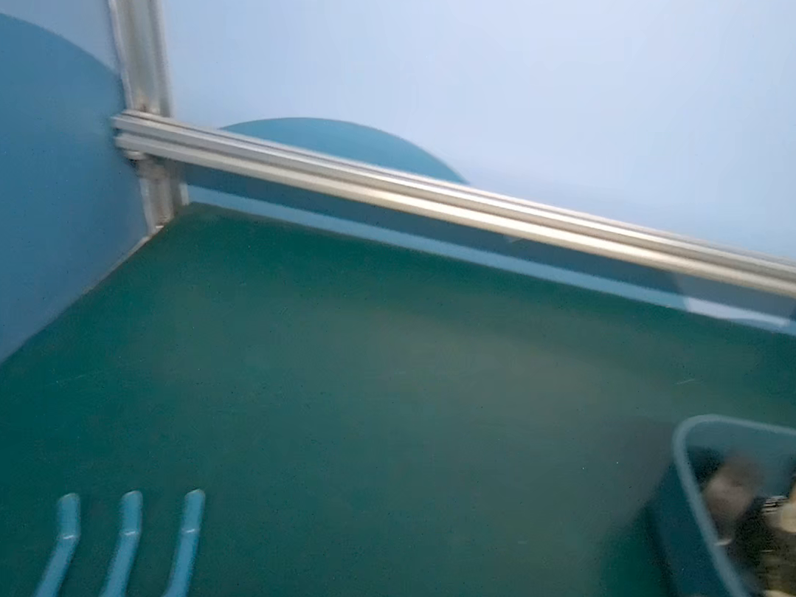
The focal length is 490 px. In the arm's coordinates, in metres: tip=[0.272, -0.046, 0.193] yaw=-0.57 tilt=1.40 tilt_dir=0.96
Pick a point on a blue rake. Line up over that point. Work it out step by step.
Blue rake: pixel (118, 576)
Going straight down, the gripper lands: below the image
Offset right in the image ≈ -0.127 m
Offset up in the image ≈ 0.081 m
Image right, in the arm's axes = (cos(yaw), sin(yaw)) = (cos(-0.57), sin(-0.57)) = (0.842, -0.540)
Image up, in the arm's axes = (-sin(yaw), cos(yaw)) = (0.540, 0.842)
Move = offset right × image right + offset up × image up = -0.127 × (0.842, -0.540) + 0.081 × (0.540, 0.842) = (-0.063, 0.137) m
New position = tip + move = (0.272, -0.046) + (-0.063, 0.137) = (0.209, 0.091) m
Length of the move = √((-0.063)² + 0.137²) = 0.151 m
Lined up already (within 0.02 m)? 0.151 ≥ 0.02, so no
